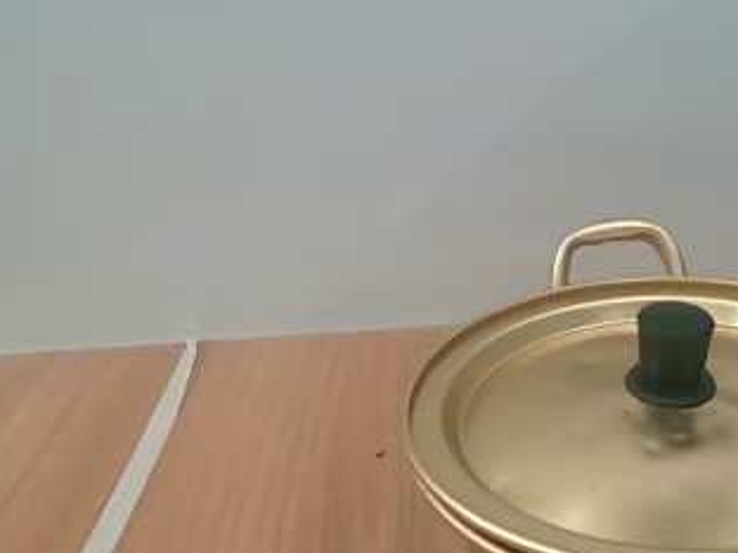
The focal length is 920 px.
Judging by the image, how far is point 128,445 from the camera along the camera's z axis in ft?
1.397

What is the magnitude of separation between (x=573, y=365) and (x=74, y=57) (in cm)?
28.4

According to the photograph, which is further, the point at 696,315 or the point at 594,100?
the point at 594,100

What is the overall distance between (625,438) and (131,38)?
1.007 feet

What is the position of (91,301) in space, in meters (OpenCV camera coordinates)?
(-0.143, 0.015, 0.514)

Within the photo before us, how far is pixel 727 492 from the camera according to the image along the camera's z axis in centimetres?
22.9

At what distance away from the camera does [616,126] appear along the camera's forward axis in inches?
17.52

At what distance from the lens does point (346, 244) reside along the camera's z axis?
48.5 centimetres

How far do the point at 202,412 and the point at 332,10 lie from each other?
19.3 cm

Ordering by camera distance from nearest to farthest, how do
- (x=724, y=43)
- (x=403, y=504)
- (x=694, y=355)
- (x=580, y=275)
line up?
1. (x=694, y=355)
2. (x=403, y=504)
3. (x=724, y=43)
4. (x=580, y=275)

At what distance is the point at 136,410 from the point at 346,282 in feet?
0.400

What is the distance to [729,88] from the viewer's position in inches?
16.98

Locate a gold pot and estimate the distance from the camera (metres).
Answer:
(687, 518), 0.224 metres

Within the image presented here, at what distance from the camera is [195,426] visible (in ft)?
1.422

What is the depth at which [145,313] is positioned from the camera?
51.3 cm

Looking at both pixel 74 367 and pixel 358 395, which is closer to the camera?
pixel 358 395

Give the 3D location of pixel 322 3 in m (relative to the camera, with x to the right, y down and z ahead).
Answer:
(-0.019, -0.121, 0.436)

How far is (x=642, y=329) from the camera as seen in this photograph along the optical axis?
10.42 inches
